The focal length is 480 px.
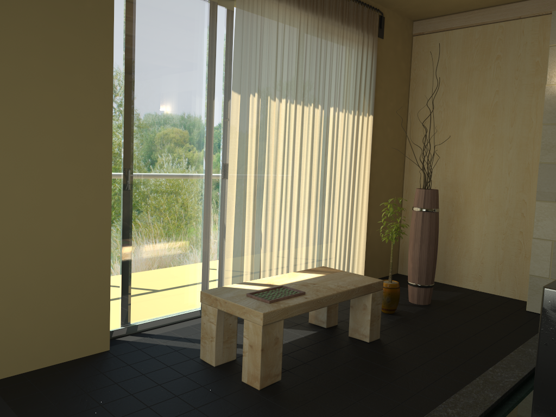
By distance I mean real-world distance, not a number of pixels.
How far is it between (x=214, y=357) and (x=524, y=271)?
9.99 ft

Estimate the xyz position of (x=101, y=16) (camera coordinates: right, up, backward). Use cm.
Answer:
(-97, 102, -264)

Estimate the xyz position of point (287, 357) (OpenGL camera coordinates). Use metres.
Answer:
(0.06, -0.93, -2.86)

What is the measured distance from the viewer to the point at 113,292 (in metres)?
3.03

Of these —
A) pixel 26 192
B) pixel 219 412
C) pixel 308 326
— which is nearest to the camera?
pixel 219 412

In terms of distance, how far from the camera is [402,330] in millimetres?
3399

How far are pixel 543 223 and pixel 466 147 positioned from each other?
1072mm

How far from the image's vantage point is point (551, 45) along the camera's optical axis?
3.81 m

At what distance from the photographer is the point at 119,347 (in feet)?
9.52

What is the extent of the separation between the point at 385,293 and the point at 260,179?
4.31 feet

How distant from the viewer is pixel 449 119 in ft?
15.6

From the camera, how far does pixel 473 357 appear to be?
2.98m

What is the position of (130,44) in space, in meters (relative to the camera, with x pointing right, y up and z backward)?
(-0.91, 0.96, -2.96)

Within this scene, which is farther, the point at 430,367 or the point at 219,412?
the point at 430,367

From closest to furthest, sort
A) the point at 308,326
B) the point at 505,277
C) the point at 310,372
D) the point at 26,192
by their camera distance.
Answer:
the point at 26,192
the point at 310,372
the point at 308,326
the point at 505,277

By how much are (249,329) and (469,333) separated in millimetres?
1802

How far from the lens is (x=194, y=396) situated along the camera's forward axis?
2343mm

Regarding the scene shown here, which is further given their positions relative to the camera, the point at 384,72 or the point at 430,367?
the point at 384,72

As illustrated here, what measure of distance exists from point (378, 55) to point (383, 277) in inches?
87.3

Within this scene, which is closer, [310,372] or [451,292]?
[310,372]

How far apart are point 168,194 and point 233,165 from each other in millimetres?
484

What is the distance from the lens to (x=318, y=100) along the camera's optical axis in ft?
13.0

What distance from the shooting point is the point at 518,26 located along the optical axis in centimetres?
428
